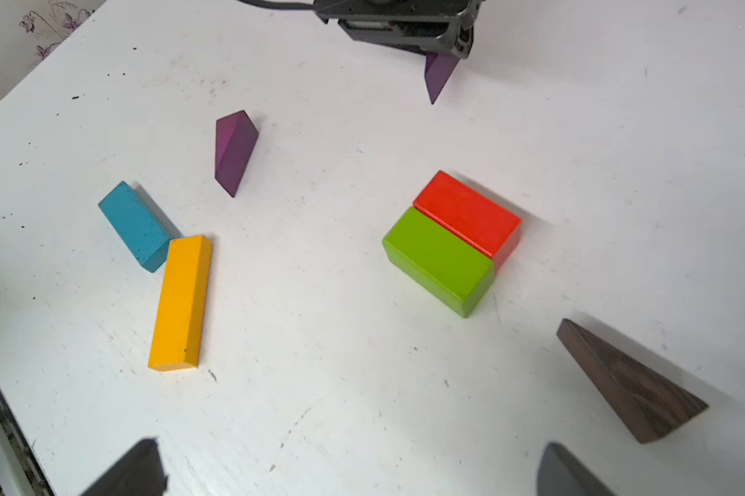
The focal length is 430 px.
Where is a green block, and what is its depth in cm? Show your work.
Location: (426, 251)
Opposite edges: (394, 227), (483, 293)
Size in pixels = √((483 - 394)² + (293 - 227)²) = 111 px
Real size ≈ 6.4 cm
Distance = focal length · real size / size in pixels = 430 · 6.4 / 111 = 24.8 cm
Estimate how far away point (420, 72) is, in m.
0.36
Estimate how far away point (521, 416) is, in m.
0.23
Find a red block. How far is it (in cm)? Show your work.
Location: (460, 209)
Opposite edges: (429, 183), (514, 249)
Size in pixels = √((514 - 429)² + (249 - 183)²) = 108 px
Real size ≈ 6.3 cm
Distance = focal length · real size / size in pixels = 430 · 6.3 / 108 = 25.1 cm
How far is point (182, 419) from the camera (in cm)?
28.3
